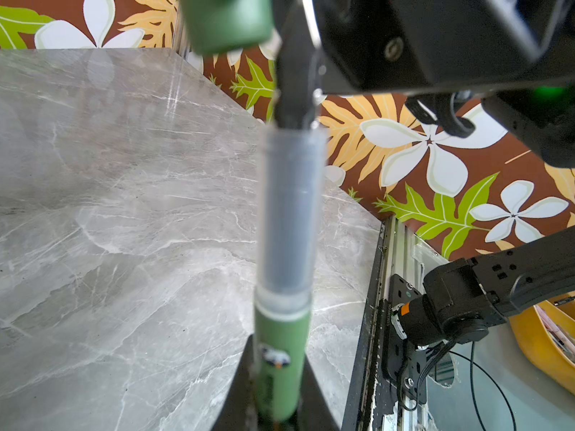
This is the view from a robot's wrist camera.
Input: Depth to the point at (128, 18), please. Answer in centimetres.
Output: Around 50.3 centimetres
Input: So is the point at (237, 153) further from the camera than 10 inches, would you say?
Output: Yes
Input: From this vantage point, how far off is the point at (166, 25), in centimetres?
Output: Around 59.3 centimetres
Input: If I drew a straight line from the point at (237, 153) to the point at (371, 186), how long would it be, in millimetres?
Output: Around 367 millimetres
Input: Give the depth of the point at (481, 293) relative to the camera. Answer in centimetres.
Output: Around 31.7 centimetres
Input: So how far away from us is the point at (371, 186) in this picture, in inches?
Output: Around 25.9 inches
